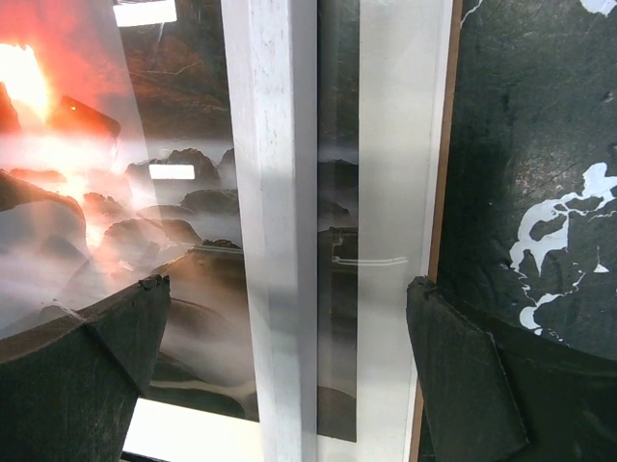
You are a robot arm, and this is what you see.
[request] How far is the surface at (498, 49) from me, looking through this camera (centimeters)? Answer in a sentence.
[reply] The distance between the lens and the surface at (498, 49) is 11.7 cm.
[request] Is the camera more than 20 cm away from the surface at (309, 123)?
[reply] No.
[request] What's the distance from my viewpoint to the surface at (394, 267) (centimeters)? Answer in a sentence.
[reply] Relative to the camera, the surface at (394, 267) sits at a depth of 15.3 cm.
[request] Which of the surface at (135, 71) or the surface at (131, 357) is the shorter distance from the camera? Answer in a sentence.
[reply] Weighing the surface at (135, 71) against the surface at (131, 357) for camera distance, the nearer is the surface at (131, 357).
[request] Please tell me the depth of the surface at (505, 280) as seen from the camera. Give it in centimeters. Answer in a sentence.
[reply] From the look of it, the surface at (505, 280) is 14.6 cm from the camera.
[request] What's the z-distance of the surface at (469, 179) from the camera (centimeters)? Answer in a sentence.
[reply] The range from the camera to the surface at (469, 179) is 13.4 cm.
